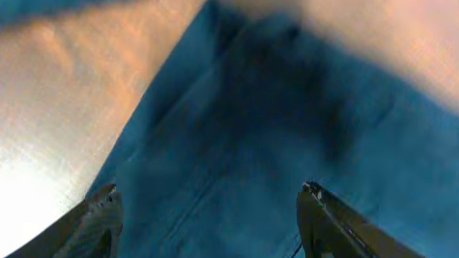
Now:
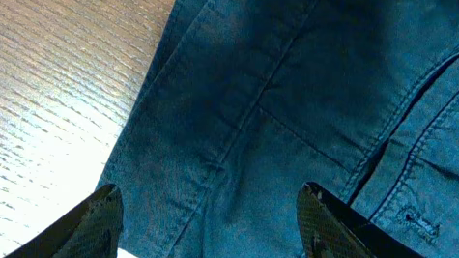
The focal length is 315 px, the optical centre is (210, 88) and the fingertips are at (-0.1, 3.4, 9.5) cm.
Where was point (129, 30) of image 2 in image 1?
[86, 139]
